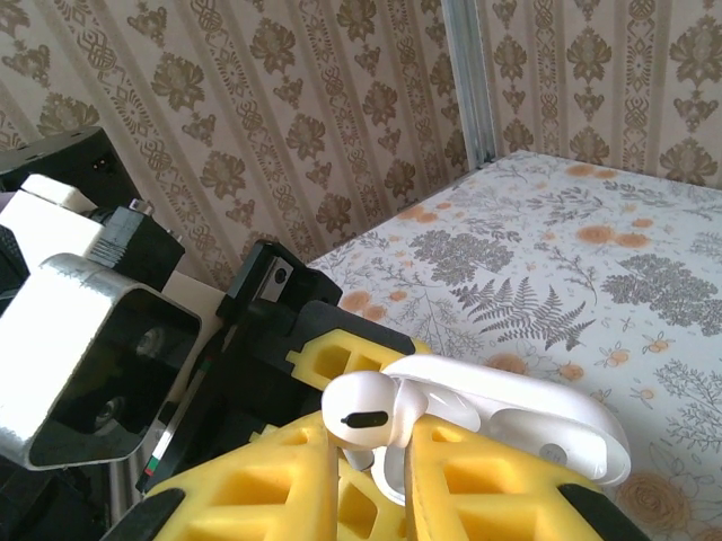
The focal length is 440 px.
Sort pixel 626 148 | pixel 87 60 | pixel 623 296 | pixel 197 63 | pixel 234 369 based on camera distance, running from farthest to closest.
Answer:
1. pixel 626 148
2. pixel 197 63
3. pixel 87 60
4. pixel 623 296
5. pixel 234 369

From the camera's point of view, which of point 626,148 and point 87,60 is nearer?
point 87,60

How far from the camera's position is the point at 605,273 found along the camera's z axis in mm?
475

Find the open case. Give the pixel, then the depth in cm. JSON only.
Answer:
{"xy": [529, 422], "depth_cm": 10.1}

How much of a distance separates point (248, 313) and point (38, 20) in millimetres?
556

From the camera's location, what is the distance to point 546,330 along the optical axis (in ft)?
1.421

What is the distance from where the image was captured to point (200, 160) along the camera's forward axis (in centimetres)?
62.7

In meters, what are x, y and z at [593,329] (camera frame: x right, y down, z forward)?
(0.219, 0.057, 0.418)

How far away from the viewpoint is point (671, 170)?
0.581 m

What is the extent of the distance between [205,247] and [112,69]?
0.861 ft

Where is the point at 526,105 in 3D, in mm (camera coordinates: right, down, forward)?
(273, -278, 737)

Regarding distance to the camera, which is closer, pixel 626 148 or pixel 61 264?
pixel 61 264

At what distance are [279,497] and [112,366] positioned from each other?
50 millimetres

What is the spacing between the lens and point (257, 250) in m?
0.165

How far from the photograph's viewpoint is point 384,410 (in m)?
0.081

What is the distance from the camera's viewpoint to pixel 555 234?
1.827ft

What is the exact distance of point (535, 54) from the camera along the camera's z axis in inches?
26.47

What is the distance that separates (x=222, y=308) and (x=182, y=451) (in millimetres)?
49

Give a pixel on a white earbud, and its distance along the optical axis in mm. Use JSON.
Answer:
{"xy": [364, 415], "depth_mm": 79}
